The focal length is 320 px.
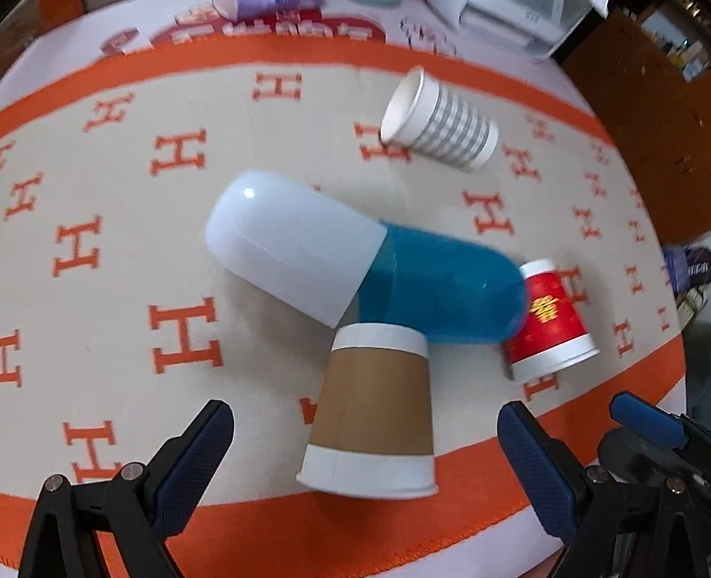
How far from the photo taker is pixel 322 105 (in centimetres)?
26.5

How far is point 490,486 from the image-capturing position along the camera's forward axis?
0.647 ft

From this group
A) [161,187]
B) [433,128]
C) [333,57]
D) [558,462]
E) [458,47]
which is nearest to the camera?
[558,462]

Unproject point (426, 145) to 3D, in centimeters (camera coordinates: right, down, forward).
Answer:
(5.7, -11.8, 24.3)

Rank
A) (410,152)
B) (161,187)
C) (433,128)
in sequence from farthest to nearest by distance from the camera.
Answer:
(410,152)
(433,128)
(161,187)

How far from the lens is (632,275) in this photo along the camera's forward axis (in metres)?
0.33

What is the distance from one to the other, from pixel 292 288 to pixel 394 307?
53 mm

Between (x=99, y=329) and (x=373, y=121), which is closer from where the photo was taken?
(x=99, y=329)

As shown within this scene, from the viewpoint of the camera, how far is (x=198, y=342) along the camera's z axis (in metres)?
0.18

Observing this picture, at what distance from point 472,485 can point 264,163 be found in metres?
0.29

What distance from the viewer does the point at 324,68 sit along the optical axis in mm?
285

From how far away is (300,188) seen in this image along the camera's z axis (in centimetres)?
17.4

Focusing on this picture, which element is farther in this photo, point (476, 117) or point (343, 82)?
point (343, 82)

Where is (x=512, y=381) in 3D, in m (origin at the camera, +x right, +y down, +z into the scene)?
(0.125, 0.072, 0.228)

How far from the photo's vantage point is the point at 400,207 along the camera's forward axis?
9.77 inches

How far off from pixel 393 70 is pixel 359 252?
0.28 metres

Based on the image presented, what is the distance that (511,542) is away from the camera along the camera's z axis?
7.37 inches

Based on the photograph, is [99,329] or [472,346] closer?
[99,329]

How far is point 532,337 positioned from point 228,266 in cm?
19.6

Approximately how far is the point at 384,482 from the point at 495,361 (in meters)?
0.15

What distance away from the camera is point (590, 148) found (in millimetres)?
400

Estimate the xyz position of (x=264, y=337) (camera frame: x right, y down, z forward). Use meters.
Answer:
(-0.056, 0.029, 0.193)

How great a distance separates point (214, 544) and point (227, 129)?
0.31 meters
